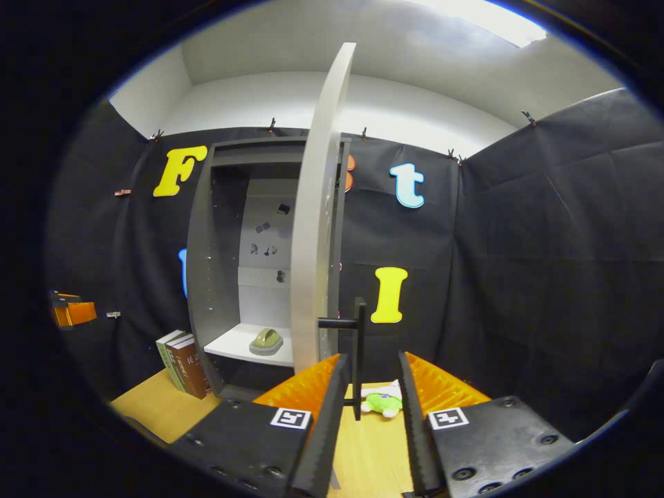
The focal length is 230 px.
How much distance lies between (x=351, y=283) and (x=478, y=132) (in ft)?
6.36

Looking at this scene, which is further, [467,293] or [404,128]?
[404,128]

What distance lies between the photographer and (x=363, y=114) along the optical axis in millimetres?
1243

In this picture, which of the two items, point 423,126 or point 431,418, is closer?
point 431,418

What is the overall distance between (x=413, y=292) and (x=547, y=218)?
0.77m

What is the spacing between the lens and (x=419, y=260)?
1.09 metres

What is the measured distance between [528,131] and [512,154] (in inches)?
6.50

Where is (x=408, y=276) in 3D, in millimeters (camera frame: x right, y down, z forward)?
(386, 159, 1075)

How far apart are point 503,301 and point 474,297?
205 millimetres

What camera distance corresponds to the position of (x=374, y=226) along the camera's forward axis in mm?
1065

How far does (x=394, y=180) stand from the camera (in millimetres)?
1103

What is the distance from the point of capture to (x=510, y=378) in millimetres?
516

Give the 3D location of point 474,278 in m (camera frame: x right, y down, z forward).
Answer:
(0.684, 0.162, 0.912)

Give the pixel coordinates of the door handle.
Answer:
(357, 345)

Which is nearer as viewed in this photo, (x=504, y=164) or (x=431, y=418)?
(x=431, y=418)

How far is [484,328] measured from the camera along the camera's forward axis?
2.511 feet

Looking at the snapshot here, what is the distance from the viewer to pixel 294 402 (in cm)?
8.5

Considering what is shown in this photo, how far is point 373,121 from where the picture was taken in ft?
3.97
